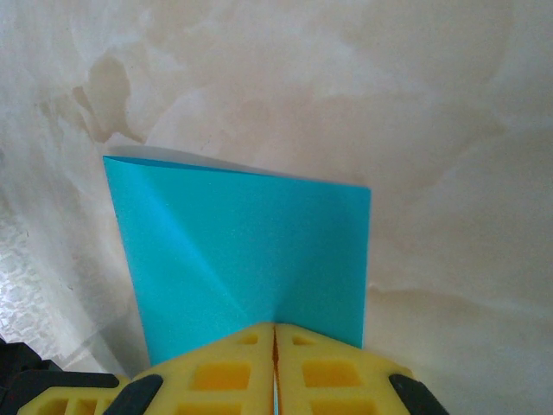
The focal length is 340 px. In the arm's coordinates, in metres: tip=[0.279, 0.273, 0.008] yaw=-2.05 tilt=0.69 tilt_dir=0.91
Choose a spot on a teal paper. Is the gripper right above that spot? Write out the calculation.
Teal paper: at (231, 251)
Going straight down, the gripper lands at: (278, 339)
Error right in the image ≈ -0.015 m
Error up in the image ≈ 0.024 m
Image right, in the arm's axes = (cos(yaw), sin(yaw)) = (cos(-2.05), sin(-2.05)) = (-0.461, -0.887)
Image up, in the arm's axes = (-sin(yaw), cos(yaw)) = (0.887, -0.461)
Move = error right · image right + error up · image up = -0.015 · (-0.461, -0.887) + 0.024 · (0.887, -0.461) = (0.028, 0.002) m
Target = tip + move = (0.279, 0.273) + (0.028, 0.002) = (0.307, 0.275) m
Length of the move = √(0.028² + 0.002²) = 0.028 m
Lined up (within 0.02 m)? 0.028 ≥ 0.02, so no
